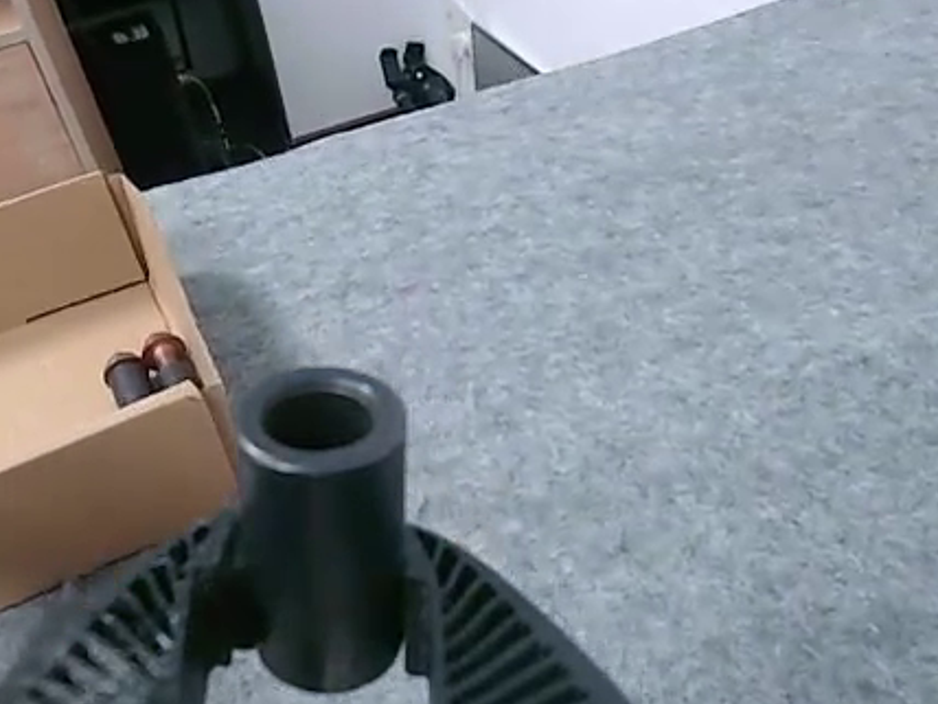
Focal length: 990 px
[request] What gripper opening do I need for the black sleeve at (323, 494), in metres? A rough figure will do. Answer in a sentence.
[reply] Side to side, the width of the black sleeve at (323, 494) is about 0.02 m.
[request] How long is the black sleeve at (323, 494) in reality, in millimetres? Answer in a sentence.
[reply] At its longest, the black sleeve at (323, 494) measures roughly 43 mm.
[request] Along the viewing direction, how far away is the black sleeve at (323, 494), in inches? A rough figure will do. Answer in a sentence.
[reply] The depth of the black sleeve at (323, 494) is 4 in.
